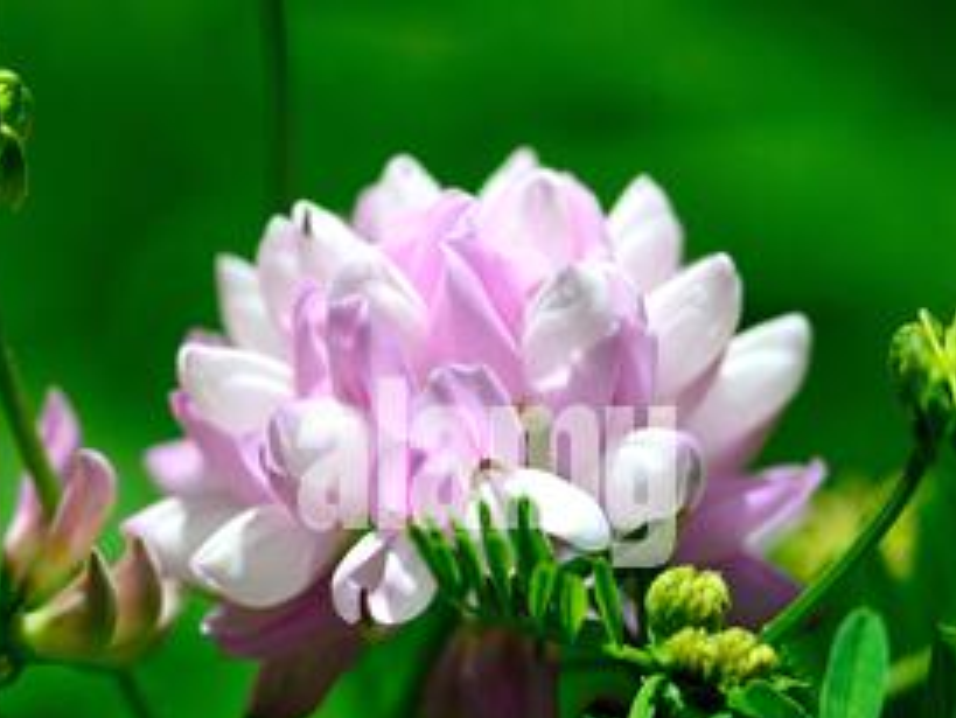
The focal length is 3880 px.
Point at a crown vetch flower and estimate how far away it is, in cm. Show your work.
Location: (467, 418)
Endpoints: (131, 523), (803, 327)
Span in the image = sqrt((803 - 131)**2 + (523 - 327)**2) = 700 px
True span ~ 3.7 cm
Distance from the camera = focal length * true span / span in the image = 3880 * 3.7 / 700 = 20.5 cm
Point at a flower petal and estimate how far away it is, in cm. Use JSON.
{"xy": [751, 390], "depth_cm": 20.9}
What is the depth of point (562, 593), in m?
0.193
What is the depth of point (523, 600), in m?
0.194
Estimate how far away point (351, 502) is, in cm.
19.9
